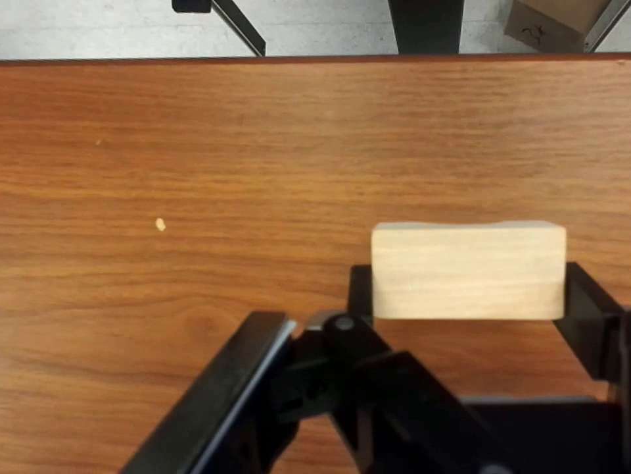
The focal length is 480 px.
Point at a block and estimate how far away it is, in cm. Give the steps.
Location: (455, 272)
Edge pixels: (373, 270), (564, 270)
Span in pixels = 564 − 373 = 191 px
Real span ≈ 6.1 cm
Depth = focal length × real span / span in pixels = 480 × 6.1 / 191 = 15.3 cm
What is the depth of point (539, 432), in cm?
8.7
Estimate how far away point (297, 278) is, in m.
0.216
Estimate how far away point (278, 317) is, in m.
0.119
